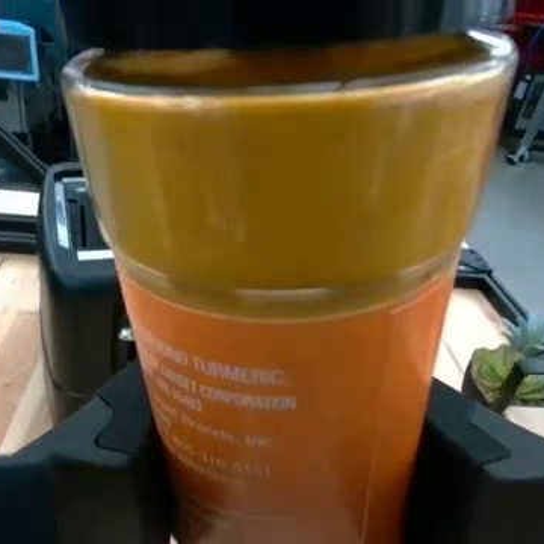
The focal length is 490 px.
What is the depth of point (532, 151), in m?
4.055
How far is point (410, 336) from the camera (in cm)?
5.7
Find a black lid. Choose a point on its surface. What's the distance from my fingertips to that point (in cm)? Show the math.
Where the fingertips would meet: pixel (273, 358), depth ≈ 10.9 cm
Black lid: pixel (108, 23), depth ≈ 4.8 cm
Ahead = object depth - fingertip depth = 4.8 - 10.9 = -6.1 cm
Right of the fingertips ≈ -2.2 cm
Down from the fingertips ≈ -4.3 cm
Total distance = sqrt(ahead^2 + right^2 + down^2) = sqrt((-6.1)^2 + (-2.2)^2 + (-4.3)^2) = 7.8 cm
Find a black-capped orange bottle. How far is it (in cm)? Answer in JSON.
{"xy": [286, 127], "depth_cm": 4.2}
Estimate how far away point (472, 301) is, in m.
0.642
